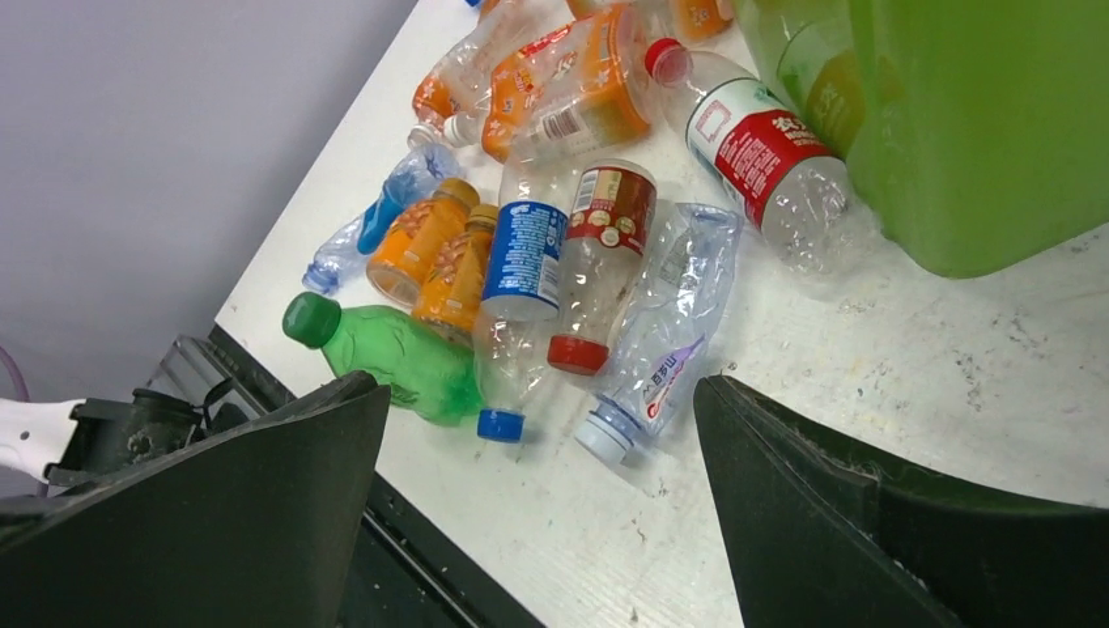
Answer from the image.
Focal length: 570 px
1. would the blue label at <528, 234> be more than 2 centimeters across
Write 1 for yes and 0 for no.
1
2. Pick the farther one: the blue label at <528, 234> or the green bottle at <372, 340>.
Looking at the blue label at <528, 234> and the green bottle at <372, 340>, the one further back is the blue label.
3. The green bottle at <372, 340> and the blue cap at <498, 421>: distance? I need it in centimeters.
The green bottle at <372, 340> and the blue cap at <498, 421> sit about 9.6 centimeters from each other.
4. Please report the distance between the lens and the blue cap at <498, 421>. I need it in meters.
Relative to the camera, the blue cap at <498, 421> sits at a depth of 0.373 meters.
